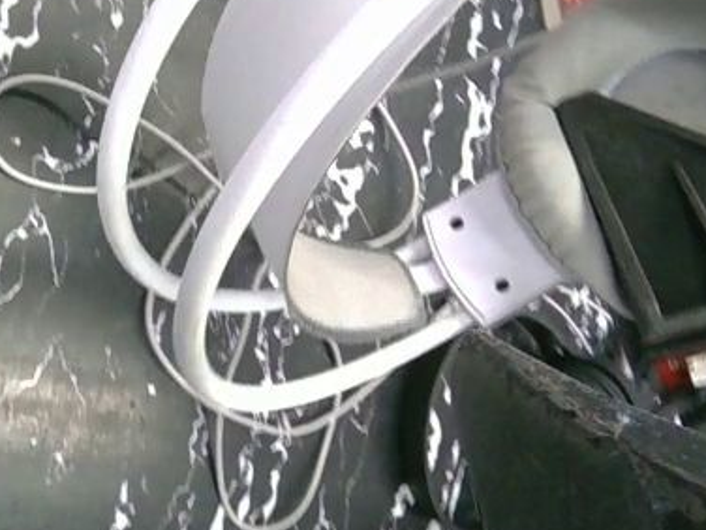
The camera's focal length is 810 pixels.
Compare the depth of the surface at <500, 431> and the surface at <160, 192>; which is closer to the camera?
The surface at <500, 431>.
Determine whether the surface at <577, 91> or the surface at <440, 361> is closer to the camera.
The surface at <577, 91>.
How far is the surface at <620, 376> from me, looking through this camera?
Roughly 59.9cm.
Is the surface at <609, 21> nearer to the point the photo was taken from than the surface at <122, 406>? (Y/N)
Y.
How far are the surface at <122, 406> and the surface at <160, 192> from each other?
Roughly 11.7cm.
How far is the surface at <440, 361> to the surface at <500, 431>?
Roughly 41.5cm.
